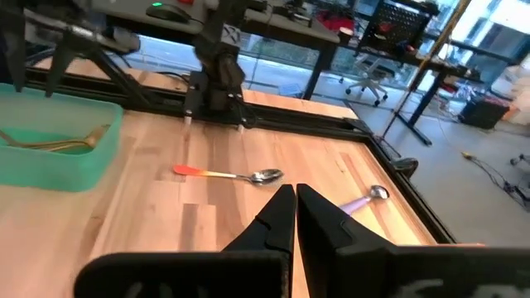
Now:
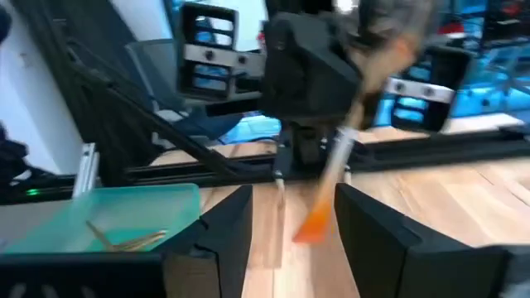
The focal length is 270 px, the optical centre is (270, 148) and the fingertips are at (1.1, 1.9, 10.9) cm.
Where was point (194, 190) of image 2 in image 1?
[117, 111]
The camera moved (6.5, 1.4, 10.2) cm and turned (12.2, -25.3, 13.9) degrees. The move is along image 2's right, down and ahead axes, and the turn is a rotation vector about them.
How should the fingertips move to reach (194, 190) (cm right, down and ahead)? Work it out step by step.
Match in image 1: (117, 111)
Lens distortion: small
Corrected for the turn = (117, 111) rotated by (-12.2, 25.3, -13.9) degrees = (252, 190)
Shift in x = 252 - 194 = 58 px
Pixels from centre = 252 - 270 = -18 px
Depth = (focal length * move right - pixels from centre * move ahead) / shift = (270 * 6.5 - (-18) * 10.2) / 58 = (1755 - (-183.6)) / 58 = 1938.6 / 58 = 33.4 cm
Right of the camera = (x - centre x) * depth / focal length = (194 - 270) * 33.4 / 270 = -9.4 cm
Down from the camera = (y - centre y) * depth / focal length = (190 - 148) * 33.4 / 270 = 5.2 cm
Offset = (right, down, depth) - fingertips = (-9.4, 5.2, 33.4) - (1.1, 1.9, 10.9) = (-10.5, 3.3, 22.5) cm
Would the fingertips close on that exact spot? no
